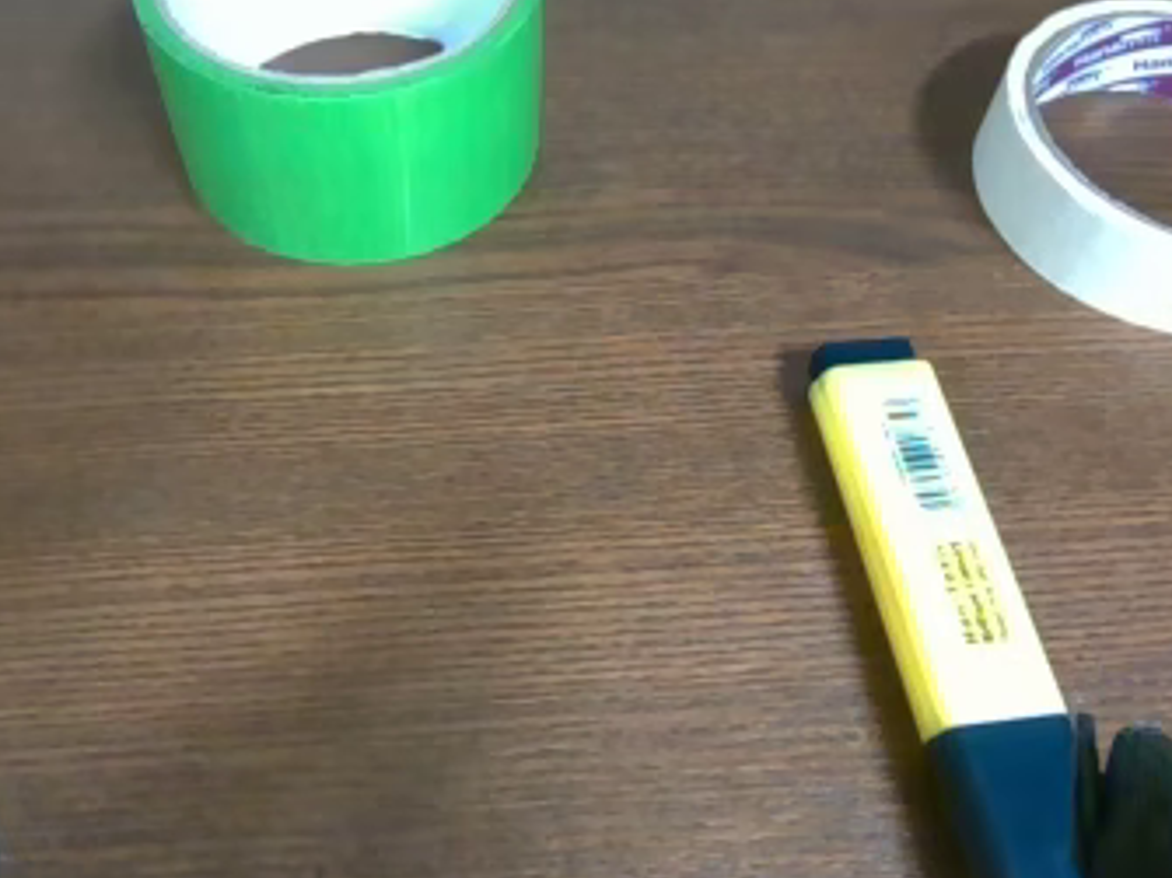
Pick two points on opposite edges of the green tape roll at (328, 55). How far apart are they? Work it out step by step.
True span: about 8.0 cm
Edges: (155, 55), (540, 55)
Span in the image = 540 - 155 = 385 px
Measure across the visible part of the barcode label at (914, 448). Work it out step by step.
True span: about 2.3 cm
Edges: (896, 401), (939, 509)
Span in the image = sqrt((939 - 896)^2 + (509 - 401)^2) = 116 px
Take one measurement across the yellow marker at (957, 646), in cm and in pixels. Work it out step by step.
True span: about 2.4 cm
Edges: (900, 666), (1029, 621)
Span in the image = sqrt((1029 - 900)^2 + (666 - 621)^2) = 137 px
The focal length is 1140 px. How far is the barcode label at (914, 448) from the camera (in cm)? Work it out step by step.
Depth = focal length * true span / span in the image = 1140 * 2.3 / 116 = 22.6 cm
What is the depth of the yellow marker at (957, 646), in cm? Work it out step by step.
Depth = focal length * true span / span in the image = 1140 * 2.4 / 137 = 20.0 cm
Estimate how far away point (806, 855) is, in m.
0.189
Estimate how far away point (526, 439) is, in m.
0.236
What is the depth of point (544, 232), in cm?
26.9
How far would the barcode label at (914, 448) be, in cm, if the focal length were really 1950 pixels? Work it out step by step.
Depth = focal length * true span / span in the image = 1950 * 2.3 / 116 = 38.7 cm
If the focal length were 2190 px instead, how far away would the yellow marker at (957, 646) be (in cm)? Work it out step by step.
Depth = focal length * true span / span in the image = 2190 * 2.4 / 137 = 38.4 cm
